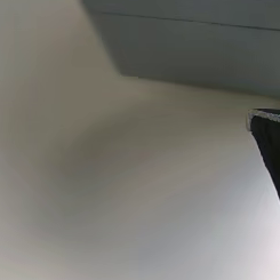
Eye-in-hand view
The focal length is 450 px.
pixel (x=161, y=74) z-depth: 6 inches
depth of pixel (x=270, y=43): 5 inches
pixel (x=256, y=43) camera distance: 5 inches
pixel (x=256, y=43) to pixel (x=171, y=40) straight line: 1 inch
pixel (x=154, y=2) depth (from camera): 5 inches
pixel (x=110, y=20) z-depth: 5 inches
